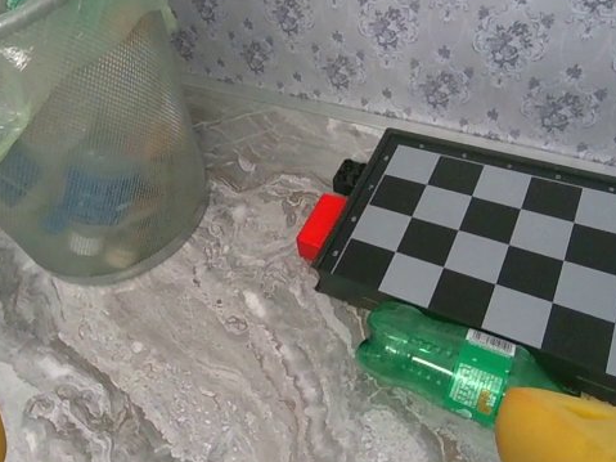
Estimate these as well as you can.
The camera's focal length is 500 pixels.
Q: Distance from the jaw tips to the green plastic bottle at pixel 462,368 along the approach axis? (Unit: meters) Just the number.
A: 0.192
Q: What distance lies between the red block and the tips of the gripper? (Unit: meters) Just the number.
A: 0.381
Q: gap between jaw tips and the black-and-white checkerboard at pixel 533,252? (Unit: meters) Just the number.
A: 0.377
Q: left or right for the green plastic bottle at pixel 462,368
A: right
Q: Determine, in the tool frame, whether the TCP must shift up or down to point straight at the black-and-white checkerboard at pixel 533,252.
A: down
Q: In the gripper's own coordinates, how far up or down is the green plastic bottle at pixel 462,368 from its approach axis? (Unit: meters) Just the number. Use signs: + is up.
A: -0.156
